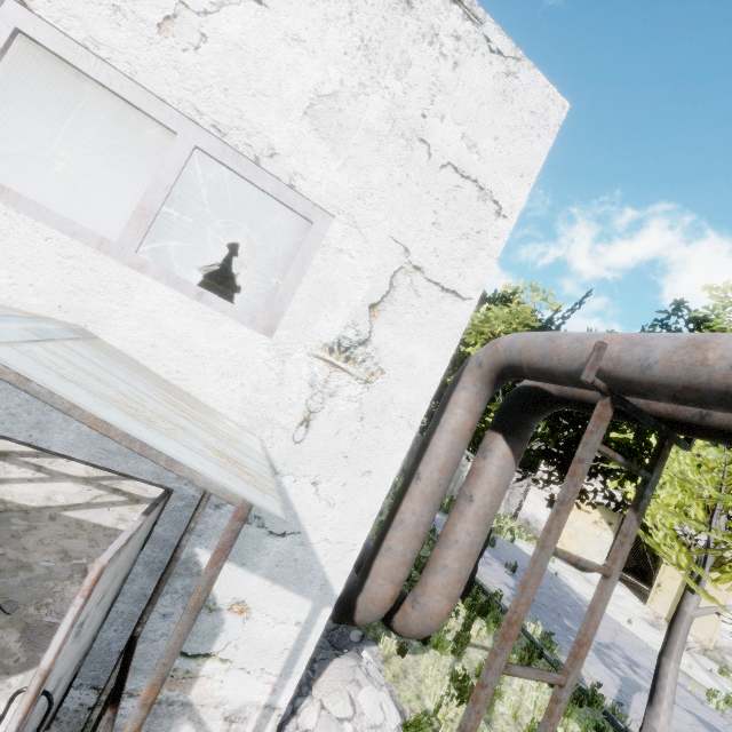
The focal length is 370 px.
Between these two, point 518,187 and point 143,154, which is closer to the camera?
point 518,187

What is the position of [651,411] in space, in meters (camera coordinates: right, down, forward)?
(2.89, 0.46, 3.71)

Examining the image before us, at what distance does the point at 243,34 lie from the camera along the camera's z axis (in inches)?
122

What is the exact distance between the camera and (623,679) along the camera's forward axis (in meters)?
9.95

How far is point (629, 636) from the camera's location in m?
14.2

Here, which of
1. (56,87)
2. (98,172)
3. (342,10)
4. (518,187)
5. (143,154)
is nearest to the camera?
(342,10)

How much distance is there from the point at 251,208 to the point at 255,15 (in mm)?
7284

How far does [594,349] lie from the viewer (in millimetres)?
3273

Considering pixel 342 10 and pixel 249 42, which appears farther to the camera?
pixel 342 10

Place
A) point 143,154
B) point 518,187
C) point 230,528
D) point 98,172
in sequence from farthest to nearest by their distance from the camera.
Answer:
point 98,172
point 143,154
point 518,187
point 230,528

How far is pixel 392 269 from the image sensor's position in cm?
379

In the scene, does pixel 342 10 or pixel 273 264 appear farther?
pixel 273 264

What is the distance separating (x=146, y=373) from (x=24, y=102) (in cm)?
1324

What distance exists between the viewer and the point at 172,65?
295 centimetres

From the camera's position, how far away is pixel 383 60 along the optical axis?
11.7ft

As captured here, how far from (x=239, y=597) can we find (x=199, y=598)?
6.43 ft

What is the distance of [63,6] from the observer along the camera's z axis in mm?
2684

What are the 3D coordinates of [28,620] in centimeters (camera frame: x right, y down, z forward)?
(-357, 269, 387)

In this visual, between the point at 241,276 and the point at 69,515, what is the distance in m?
16.4

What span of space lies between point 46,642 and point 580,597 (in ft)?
64.3

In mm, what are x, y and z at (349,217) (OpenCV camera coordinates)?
(-162, -1449, 3580)

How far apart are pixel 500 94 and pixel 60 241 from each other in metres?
4.52

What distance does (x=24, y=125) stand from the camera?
1260 centimetres
